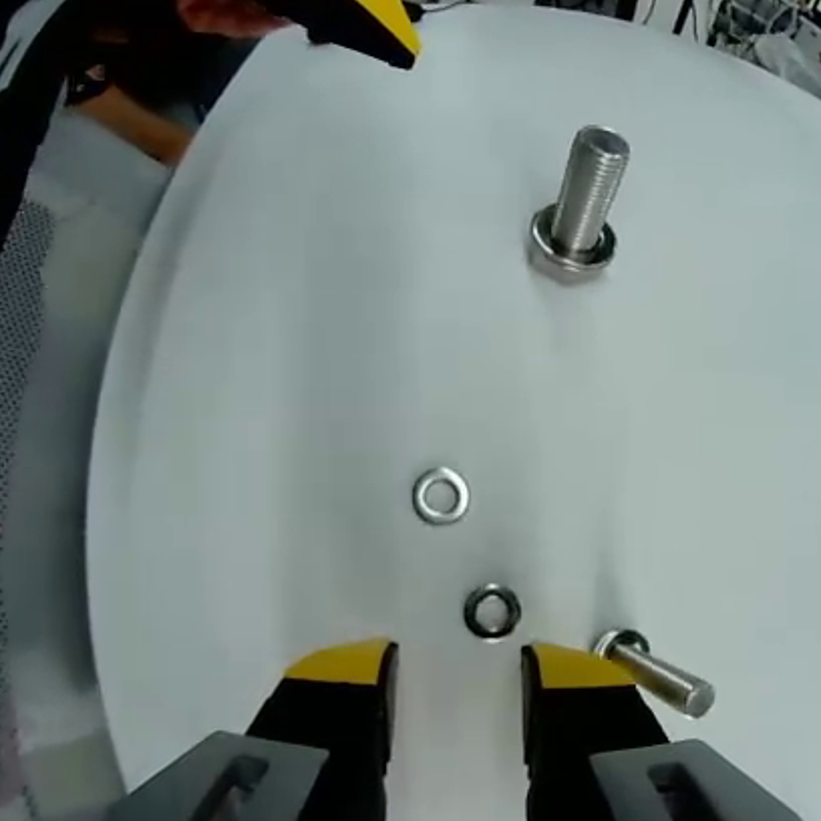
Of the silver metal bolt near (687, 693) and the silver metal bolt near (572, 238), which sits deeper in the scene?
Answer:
The silver metal bolt near (572, 238).
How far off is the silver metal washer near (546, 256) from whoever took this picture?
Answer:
Approximately 15.2 centimeters.
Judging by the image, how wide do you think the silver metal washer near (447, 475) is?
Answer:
Approximately 1.8 centimeters.
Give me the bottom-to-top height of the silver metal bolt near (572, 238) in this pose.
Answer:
Approximately 6.6 centimeters.
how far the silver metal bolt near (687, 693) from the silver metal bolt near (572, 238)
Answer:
Approximately 15.4 centimeters.
